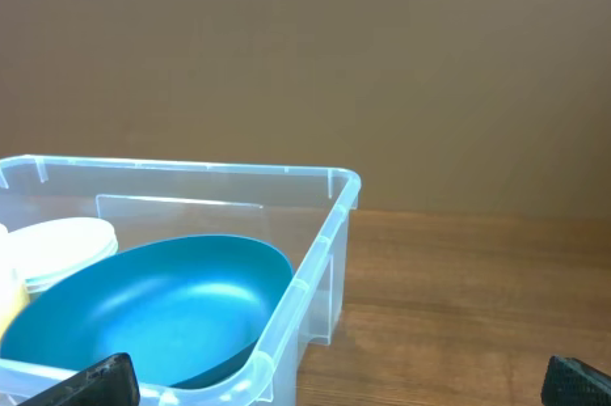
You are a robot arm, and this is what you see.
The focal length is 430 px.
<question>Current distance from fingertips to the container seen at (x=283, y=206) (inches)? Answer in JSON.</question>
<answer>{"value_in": 12.8}</answer>
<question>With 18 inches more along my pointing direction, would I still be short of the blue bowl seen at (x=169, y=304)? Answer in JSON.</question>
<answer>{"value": false}</answer>
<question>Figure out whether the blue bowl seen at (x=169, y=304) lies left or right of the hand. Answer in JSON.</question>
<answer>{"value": "left"}</answer>
